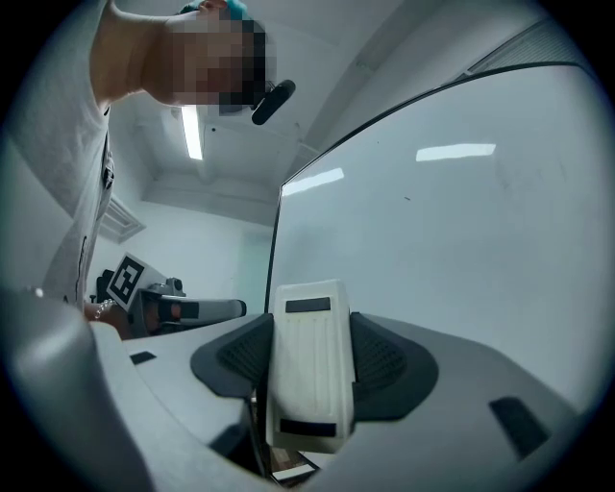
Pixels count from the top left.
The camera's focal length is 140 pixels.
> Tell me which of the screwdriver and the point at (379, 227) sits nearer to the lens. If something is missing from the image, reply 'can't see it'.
can't see it
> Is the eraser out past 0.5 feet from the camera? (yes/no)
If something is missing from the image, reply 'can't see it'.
no
